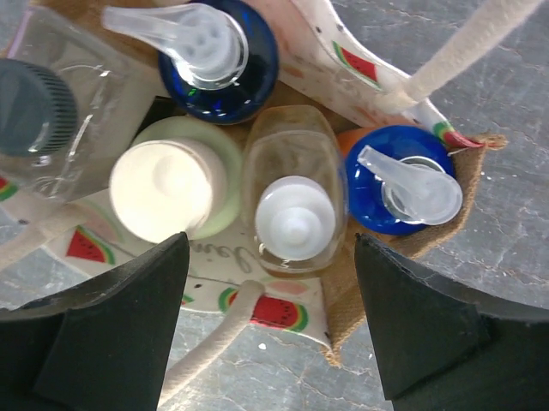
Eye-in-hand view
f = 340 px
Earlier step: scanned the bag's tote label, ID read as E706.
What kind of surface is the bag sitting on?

It's on a grey, mottled, stone-like surface.

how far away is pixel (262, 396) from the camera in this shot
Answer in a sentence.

The distance between the lens and pixel (262, 396) is 358 mm.

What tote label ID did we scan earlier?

E706

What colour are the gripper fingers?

The gripper fingers are black.

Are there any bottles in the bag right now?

Yes, there are several bottles in it.

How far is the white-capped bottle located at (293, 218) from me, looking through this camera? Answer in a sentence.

The camera's distance to the white-capped bottle located at (293, 218) comes out to 130 mm.

